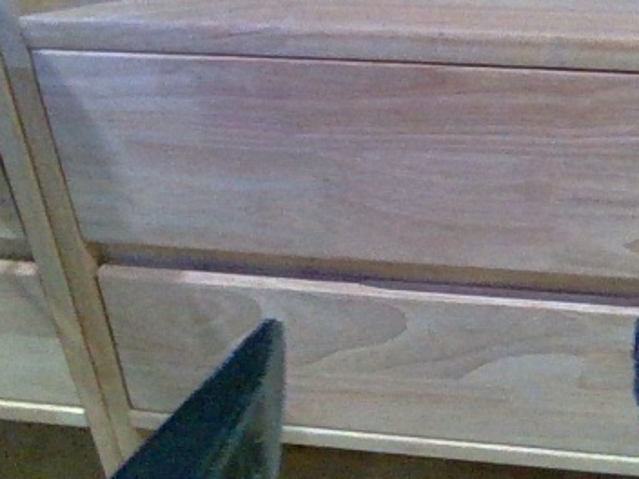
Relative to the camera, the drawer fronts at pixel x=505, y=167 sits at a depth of 38.4 cm.
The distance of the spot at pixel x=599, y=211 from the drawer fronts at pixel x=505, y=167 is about 5.9 cm.
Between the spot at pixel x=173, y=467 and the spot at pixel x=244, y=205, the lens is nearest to the spot at pixel x=173, y=467.
